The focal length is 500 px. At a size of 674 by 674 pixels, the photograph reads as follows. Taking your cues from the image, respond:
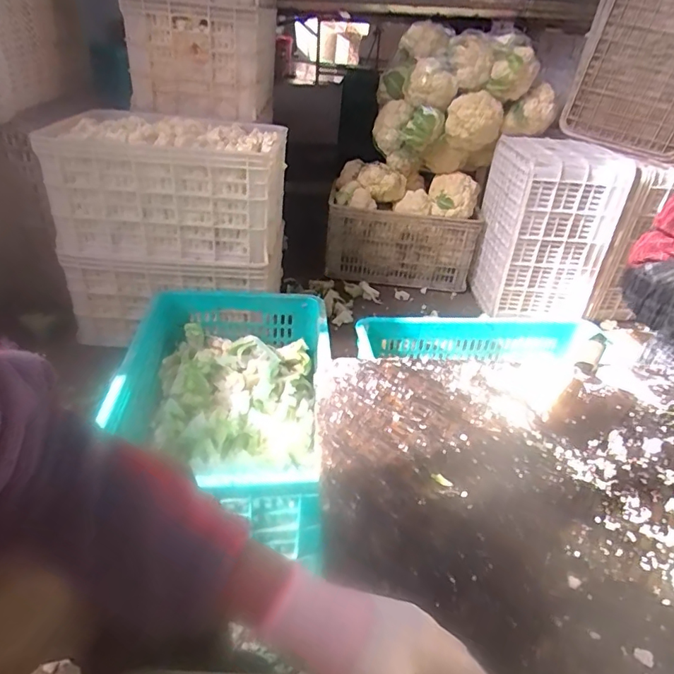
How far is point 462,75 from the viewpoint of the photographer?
1634 millimetres

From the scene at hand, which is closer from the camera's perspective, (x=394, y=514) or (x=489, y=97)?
(x=394, y=514)

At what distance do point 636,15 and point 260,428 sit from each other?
1.654 m

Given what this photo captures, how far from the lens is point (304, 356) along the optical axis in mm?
1117

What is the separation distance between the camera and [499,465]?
0.591 m

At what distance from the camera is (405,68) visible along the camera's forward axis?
5.643 ft

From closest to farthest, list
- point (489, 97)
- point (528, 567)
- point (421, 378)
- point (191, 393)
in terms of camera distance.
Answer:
point (528, 567), point (421, 378), point (191, 393), point (489, 97)

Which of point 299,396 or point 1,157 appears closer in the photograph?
point 299,396

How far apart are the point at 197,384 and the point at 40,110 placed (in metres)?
0.835

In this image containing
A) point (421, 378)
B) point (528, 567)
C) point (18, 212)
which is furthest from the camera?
point (18, 212)

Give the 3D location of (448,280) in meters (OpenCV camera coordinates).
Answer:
(0.390, -0.198, 1.752)

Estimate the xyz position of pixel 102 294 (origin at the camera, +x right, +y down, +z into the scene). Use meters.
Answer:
(-0.582, -0.104, 1.247)

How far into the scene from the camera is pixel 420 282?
1771 mm

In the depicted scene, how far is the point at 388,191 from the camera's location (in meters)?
1.690

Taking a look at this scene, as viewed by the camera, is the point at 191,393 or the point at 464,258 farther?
the point at 464,258

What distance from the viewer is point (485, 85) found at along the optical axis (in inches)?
63.79

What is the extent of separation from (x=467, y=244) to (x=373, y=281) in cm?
34.7

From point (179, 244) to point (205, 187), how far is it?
15.8 centimetres

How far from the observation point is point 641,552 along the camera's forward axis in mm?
498

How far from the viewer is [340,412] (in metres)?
0.651

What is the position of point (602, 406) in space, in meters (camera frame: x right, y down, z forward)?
(0.366, 0.096, 0.695)

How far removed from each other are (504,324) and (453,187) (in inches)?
26.62

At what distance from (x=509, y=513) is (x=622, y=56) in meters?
1.478
